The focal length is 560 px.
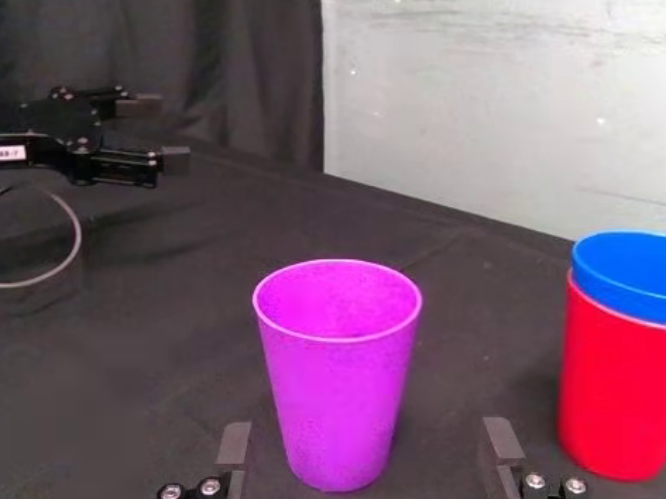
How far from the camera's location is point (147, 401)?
0.910 feet

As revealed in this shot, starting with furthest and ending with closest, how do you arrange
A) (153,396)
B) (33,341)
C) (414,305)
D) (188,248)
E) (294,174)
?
(294,174)
(188,248)
(33,341)
(153,396)
(414,305)

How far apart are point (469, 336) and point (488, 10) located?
1.863 ft

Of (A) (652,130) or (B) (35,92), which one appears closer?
(A) (652,130)

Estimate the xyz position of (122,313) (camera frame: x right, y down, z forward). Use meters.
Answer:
(-0.136, 0.042, 0.357)

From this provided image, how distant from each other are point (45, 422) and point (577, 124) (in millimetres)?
681

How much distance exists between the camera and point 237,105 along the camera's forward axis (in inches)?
36.39

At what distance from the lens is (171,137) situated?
0.799m

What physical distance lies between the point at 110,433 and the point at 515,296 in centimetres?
26.4

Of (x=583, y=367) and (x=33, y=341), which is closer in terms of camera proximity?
(x=583, y=367)

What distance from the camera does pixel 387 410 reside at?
213mm

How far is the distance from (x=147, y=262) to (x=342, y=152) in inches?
24.27

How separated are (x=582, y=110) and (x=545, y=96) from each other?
51 millimetres

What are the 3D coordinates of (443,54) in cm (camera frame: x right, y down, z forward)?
(15.9, -28.1, 80.8)

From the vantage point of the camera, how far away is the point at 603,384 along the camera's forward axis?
8.41 inches

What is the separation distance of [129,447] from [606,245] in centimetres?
23.0

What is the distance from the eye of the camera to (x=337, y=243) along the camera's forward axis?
0.461 metres

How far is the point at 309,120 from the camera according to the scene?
0.944m

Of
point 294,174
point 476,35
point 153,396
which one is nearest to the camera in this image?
point 153,396

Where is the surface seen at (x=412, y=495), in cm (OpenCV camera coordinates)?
(3.3, 10.1, 22.5)

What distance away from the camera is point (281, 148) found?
962 millimetres

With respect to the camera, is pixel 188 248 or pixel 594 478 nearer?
pixel 594 478

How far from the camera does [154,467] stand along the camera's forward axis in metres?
0.238
